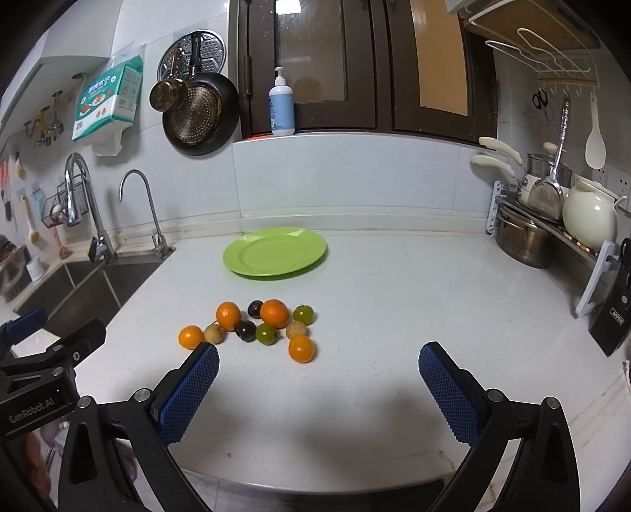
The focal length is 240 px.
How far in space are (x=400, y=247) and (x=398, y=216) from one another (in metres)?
0.111

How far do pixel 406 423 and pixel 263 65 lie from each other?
0.771 metres

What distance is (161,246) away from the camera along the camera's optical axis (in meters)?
0.548

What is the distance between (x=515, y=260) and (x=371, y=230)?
15.64 inches

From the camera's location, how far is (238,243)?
533 mm

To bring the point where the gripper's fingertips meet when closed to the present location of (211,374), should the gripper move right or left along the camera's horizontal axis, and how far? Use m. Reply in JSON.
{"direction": "left", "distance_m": 0.050}

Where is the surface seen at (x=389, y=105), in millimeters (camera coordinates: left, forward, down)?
(-183, 508, -431)

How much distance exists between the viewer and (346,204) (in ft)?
1.961

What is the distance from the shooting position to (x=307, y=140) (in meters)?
0.512

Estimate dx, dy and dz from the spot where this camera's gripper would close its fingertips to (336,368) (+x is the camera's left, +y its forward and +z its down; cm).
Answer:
(-2.0, 13.7, 7.7)

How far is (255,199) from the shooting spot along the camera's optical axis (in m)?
0.592

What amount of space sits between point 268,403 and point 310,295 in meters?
0.197

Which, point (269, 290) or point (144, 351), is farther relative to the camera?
point (269, 290)

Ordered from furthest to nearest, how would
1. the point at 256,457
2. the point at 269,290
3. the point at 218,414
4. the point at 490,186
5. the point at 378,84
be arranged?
the point at 490,186
the point at 378,84
the point at 269,290
the point at 218,414
the point at 256,457

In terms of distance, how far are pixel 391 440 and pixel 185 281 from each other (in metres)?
0.446

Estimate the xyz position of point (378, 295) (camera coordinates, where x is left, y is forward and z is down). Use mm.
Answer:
(-96, 382, 40)

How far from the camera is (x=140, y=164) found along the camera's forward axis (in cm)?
52.0

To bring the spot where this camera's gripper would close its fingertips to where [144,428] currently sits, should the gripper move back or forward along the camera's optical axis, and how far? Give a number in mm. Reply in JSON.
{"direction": "back", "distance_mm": 83}

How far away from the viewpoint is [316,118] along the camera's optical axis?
0.539 m

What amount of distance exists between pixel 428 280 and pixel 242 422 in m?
0.371

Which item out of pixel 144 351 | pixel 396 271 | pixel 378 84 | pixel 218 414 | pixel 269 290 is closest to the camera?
pixel 218 414

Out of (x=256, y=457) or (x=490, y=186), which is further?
(x=490, y=186)

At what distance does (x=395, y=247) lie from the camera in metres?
0.527

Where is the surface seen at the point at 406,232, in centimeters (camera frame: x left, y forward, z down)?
(-22.8, 60.4, -10.1)

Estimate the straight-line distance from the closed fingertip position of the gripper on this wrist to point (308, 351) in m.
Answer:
0.149

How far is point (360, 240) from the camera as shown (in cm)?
56.2

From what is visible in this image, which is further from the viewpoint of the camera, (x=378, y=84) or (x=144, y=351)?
(x=378, y=84)
